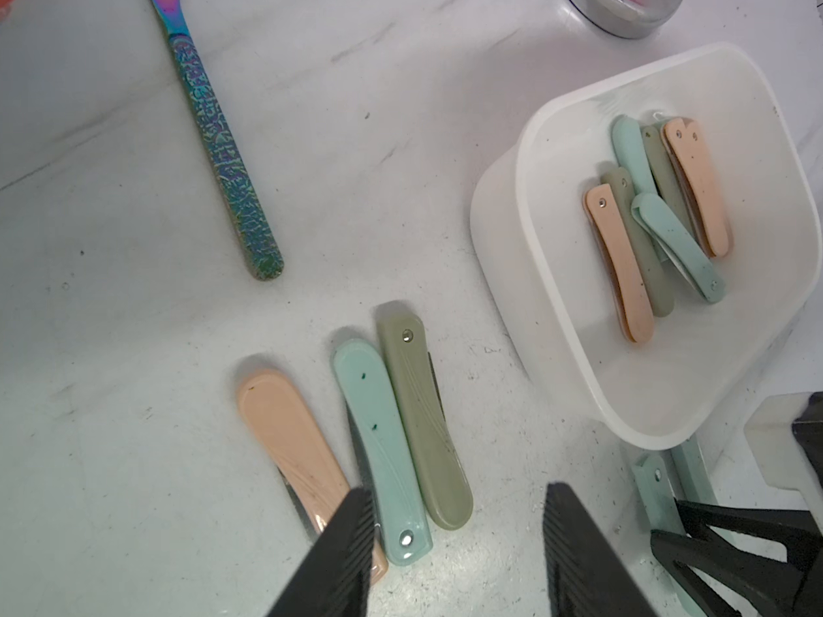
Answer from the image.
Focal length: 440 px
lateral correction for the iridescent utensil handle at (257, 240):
left
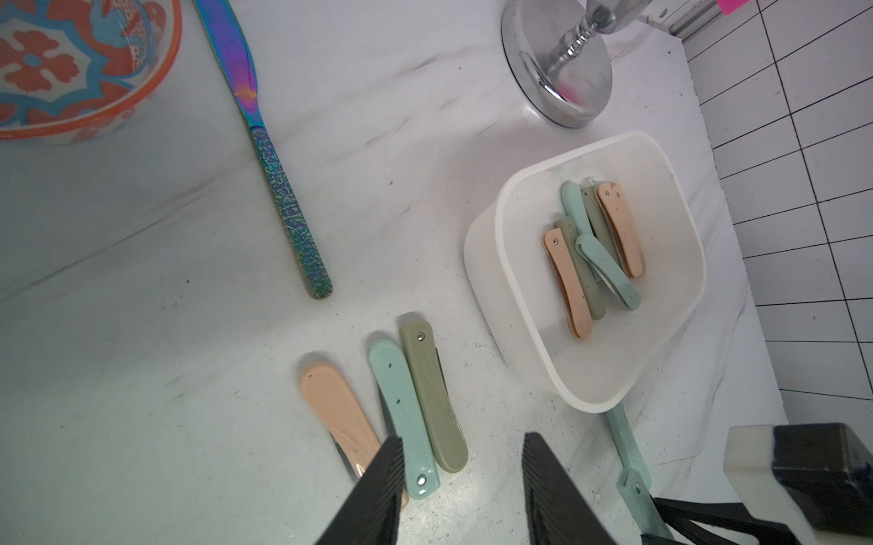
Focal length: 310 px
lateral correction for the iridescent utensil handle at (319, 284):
left
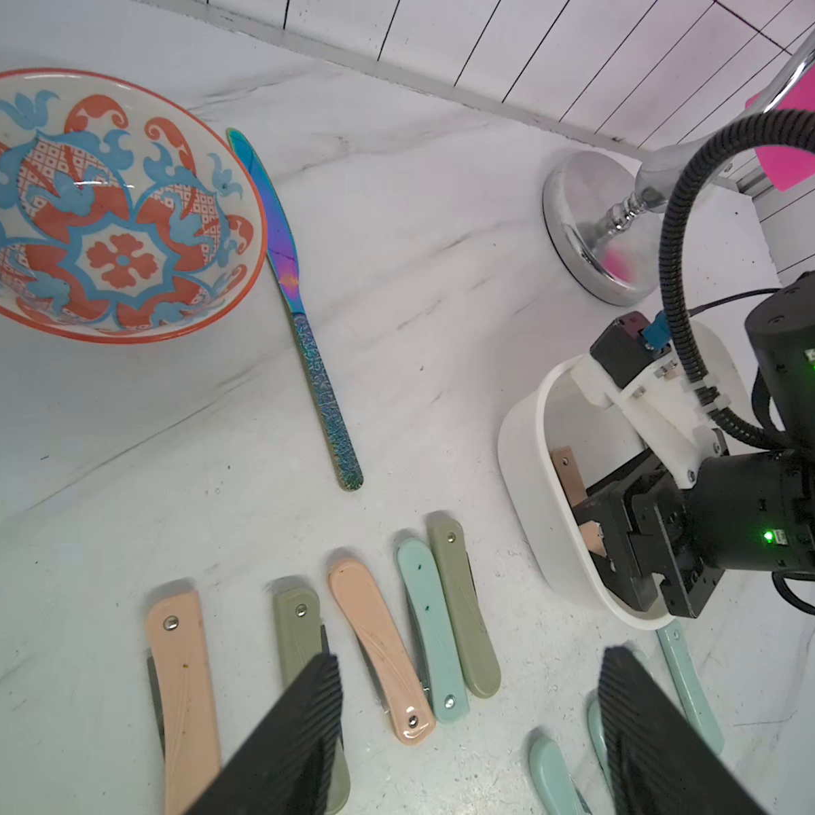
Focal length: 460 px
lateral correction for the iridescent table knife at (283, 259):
left
